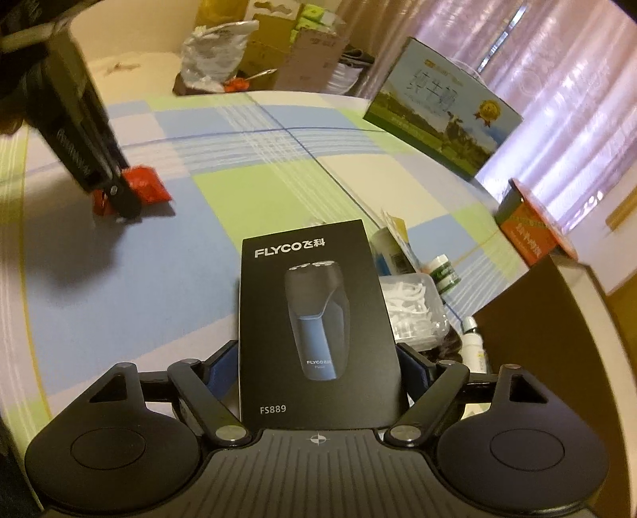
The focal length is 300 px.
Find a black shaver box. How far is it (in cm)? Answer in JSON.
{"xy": [319, 360], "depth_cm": 12.8}
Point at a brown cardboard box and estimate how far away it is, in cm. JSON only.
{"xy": [542, 326], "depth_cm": 21.3}
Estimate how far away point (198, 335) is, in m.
0.170
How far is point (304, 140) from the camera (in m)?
0.375
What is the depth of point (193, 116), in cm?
31.4
